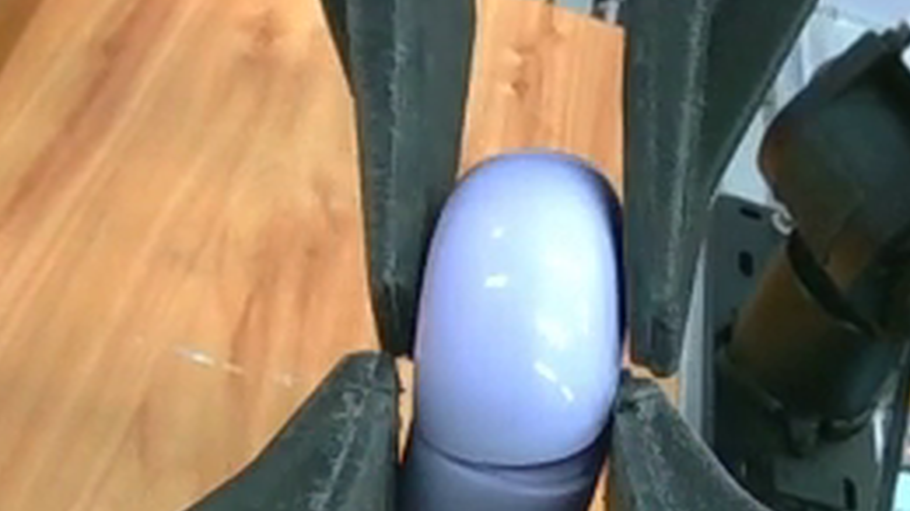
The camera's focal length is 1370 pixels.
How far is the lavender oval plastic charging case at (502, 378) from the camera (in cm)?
13.1
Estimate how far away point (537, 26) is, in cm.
68.5
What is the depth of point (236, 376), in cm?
47.1
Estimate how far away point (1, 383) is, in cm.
43.8
